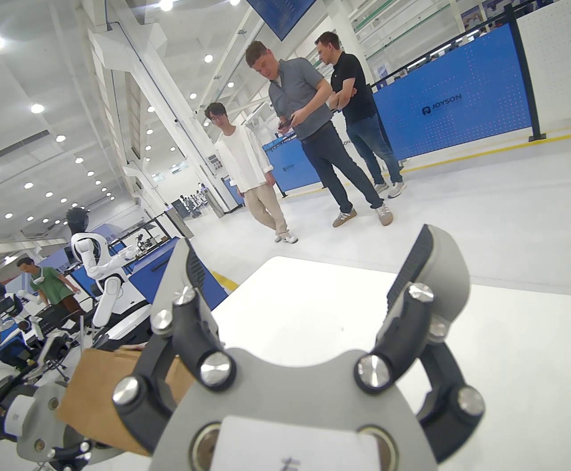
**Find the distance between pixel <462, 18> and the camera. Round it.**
Roughly 290 cm.

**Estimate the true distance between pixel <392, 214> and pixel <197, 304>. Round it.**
Roughly 227 cm.

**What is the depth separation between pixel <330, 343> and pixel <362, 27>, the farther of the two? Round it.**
Roughly 292 cm.

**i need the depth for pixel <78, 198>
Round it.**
Roughly 554 cm.

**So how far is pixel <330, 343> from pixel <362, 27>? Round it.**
Roughly 465 cm.

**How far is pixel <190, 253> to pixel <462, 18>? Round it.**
Roughly 490 cm.

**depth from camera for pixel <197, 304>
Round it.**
Roughly 8 cm.

